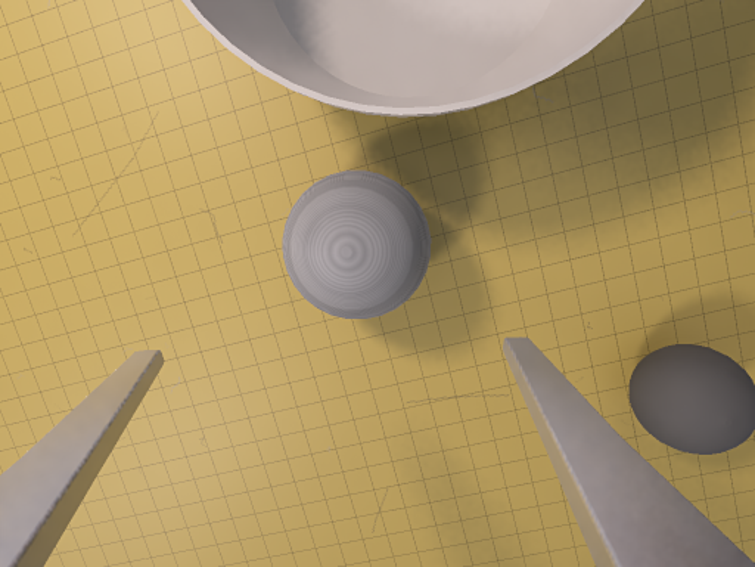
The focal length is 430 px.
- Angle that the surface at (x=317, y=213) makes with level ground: 36 deg
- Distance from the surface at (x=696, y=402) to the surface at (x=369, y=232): 0.13 m
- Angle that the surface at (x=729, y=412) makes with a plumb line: 81 deg
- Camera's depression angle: 80 deg
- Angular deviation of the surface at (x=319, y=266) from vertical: 67 deg
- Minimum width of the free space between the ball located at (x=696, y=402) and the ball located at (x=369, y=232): 0.10 m
